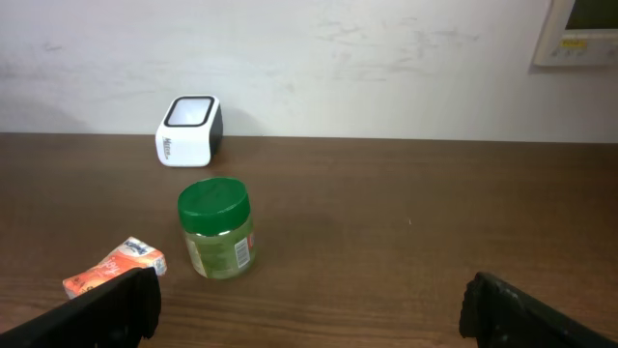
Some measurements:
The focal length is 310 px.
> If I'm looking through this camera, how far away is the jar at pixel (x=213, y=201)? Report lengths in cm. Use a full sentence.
The jar at pixel (x=213, y=201) is at a depth of 29.0 centimetres.
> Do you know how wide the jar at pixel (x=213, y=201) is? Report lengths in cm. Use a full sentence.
A grasp on the jar at pixel (x=213, y=201) requires a jaw opening of about 6.2 centimetres.
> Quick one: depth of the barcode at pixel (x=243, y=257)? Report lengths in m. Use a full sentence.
The barcode at pixel (x=243, y=257) is at a depth of 0.312 metres.
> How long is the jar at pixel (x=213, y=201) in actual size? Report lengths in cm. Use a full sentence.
Based on the photo, the length of the jar at pixel (x=213, y=201) is estimated at 10.0 centimetres.
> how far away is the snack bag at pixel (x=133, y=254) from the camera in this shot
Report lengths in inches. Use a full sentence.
The snack bag at pixel (x=133, y=254) sits 12.0 inches from the camera.
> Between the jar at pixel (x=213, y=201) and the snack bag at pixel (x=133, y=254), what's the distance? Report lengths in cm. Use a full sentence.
The 3D distance between the jar at pixel (x=213, y=201) and the snack bag at pixel (x=133, y=254) comes to 10.1 centimetres.
